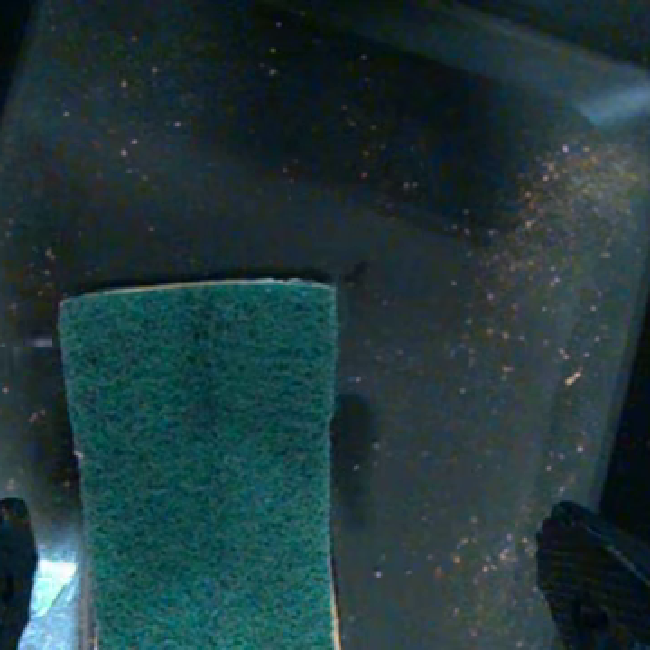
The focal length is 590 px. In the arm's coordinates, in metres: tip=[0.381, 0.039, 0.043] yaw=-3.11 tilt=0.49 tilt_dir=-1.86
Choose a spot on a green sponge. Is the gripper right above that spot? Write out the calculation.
Green sponge: pixel (201, 450)
Going straight down, the gripper lands at: (257, 478)
Gap right in the picture ≈ -0.013 m
Gap up in the picture ≈ 0.006 m
Picture right, in the arm's axes = (cos(yaw), sin(yaw)) = (cos(-3.11), sin(-3.11)) = (-1.000, -0.032)
Picture up, in the arm's axes = (-sin(yaw), cos(yaw)) = (0.032, -1.000)
Move = gap right × picture right + gap up × picture up = -0.013 × (-1.000, -0.032) + 0.006 × (0.032, -1.000) = (0.013, -0.006) m
Goal = tip + move = (0.381, 0.039) + (0.013, -0.006) = (0.394, 0.033) m
Length of the move = √(0.013² + (-0.006)²) = 0.014 m
Lined up (within 0.02 m)? 0.014 < 0.02, so yes
